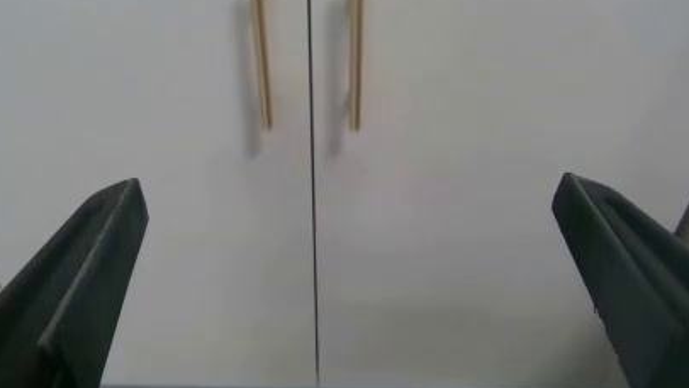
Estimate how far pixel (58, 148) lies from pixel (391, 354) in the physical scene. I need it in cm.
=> approximately 50.0 centimeters
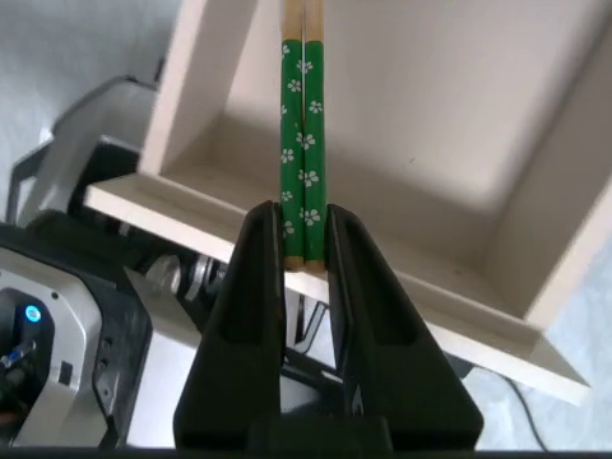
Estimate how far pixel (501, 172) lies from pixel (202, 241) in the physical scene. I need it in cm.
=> approximately 32.9 centimeters
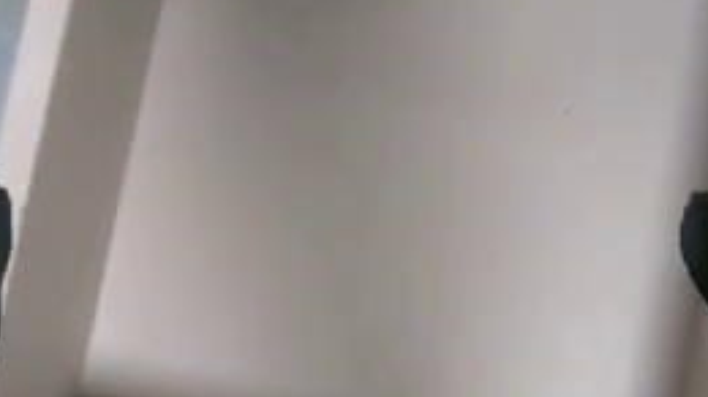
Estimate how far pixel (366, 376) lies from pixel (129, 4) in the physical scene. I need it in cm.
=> approximately 23.5 centimeters
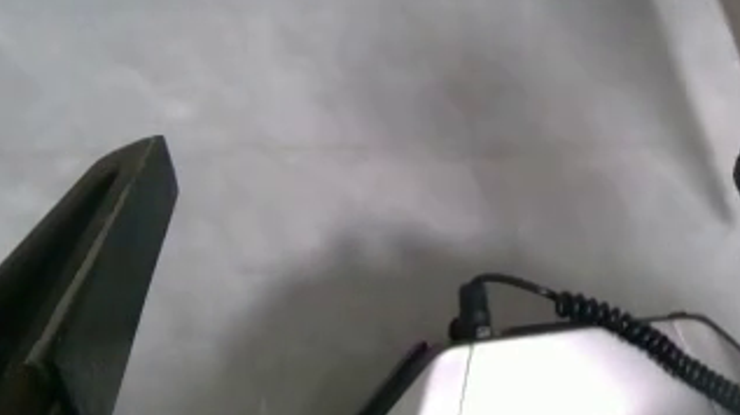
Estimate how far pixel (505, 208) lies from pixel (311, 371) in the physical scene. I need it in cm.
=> approximately 28.8 centimeters
